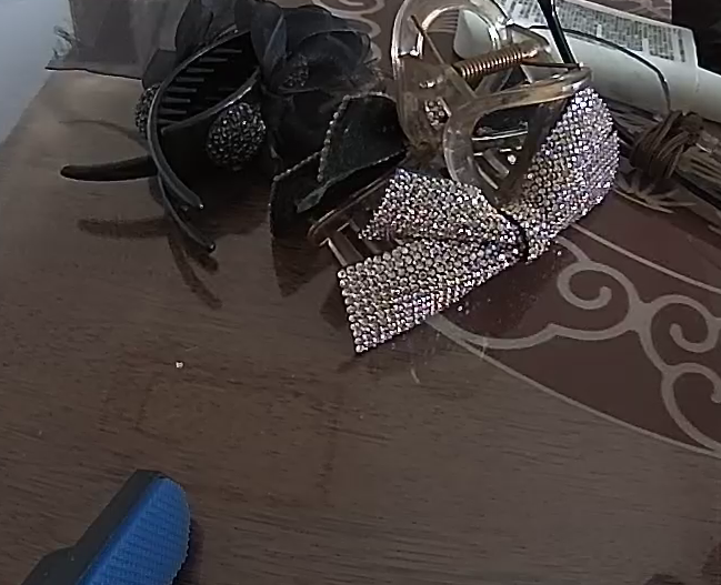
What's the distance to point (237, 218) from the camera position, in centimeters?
approximately 17.3cm
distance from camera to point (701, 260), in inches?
approximately 6.7in
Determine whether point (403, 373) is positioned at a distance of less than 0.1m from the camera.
no
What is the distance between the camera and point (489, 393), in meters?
approximately 0.143m
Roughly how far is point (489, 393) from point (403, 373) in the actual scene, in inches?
approximately 0.7in
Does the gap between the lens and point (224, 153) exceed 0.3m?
no
